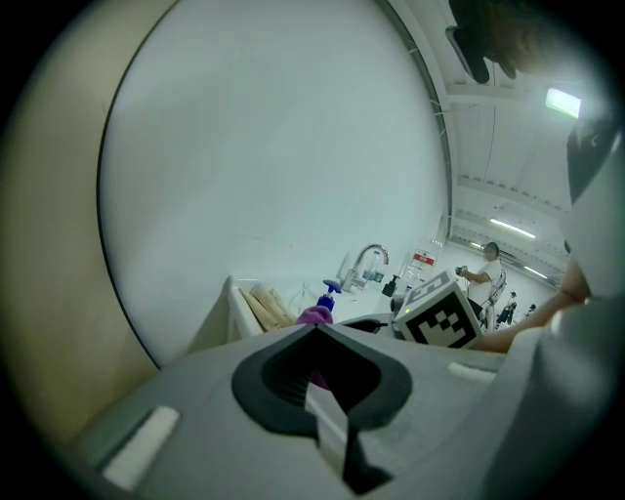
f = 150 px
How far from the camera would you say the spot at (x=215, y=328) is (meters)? It's roughly 0.400m from the lens.
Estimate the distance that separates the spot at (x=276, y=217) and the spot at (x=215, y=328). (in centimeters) That's roughly 41.8cm.
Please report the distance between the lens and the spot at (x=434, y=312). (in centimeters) Around 10.0cm.
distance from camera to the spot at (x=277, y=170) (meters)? 0.381m, roughly.
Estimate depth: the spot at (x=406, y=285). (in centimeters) I'd estimate 82.6cm.
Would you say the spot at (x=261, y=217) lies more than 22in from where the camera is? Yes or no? No.
